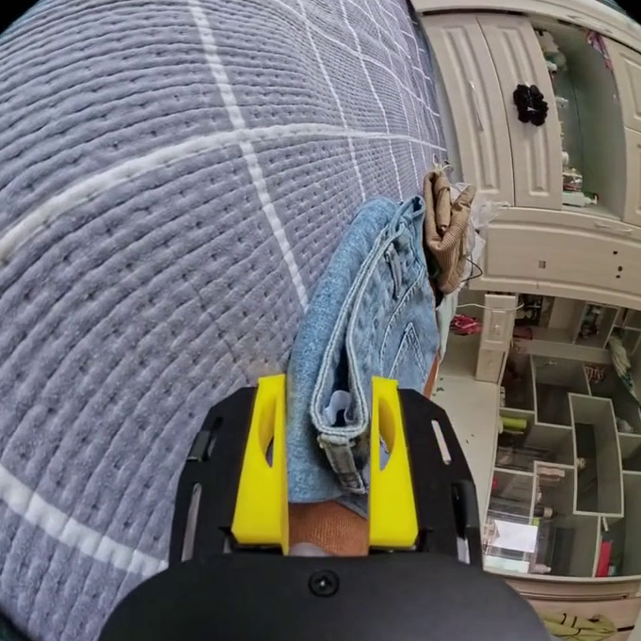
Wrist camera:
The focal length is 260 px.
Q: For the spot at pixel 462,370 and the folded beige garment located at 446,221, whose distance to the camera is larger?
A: spot at pixel 462,370
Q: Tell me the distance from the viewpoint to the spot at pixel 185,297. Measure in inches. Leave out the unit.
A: 10
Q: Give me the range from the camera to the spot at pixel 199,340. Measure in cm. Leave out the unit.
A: 25
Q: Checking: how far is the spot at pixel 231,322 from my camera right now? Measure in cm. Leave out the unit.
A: 29
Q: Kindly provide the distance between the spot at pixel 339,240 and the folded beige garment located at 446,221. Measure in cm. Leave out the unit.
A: 95
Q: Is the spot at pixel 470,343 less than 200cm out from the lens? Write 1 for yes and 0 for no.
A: 0
